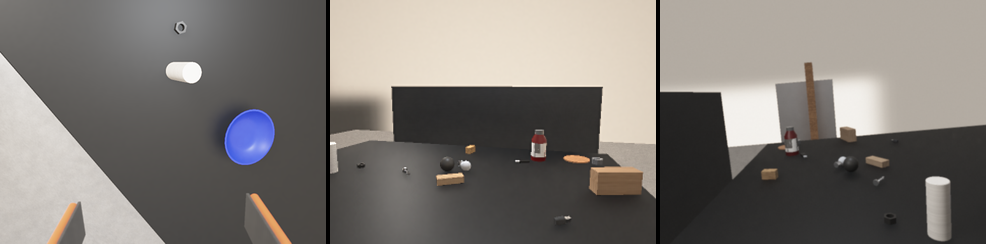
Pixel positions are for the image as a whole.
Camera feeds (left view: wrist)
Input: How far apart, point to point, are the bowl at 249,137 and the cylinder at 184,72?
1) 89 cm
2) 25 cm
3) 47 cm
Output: 2) 25 cm
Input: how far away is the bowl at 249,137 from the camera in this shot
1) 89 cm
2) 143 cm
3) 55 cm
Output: 3) 55 cm
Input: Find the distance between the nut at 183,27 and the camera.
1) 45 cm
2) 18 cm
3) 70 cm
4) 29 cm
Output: 1) 45 cm
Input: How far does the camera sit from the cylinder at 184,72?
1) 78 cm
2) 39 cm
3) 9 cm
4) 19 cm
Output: 2) 39 cm
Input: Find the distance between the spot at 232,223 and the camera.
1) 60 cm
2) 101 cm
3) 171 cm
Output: 1) 60 cm
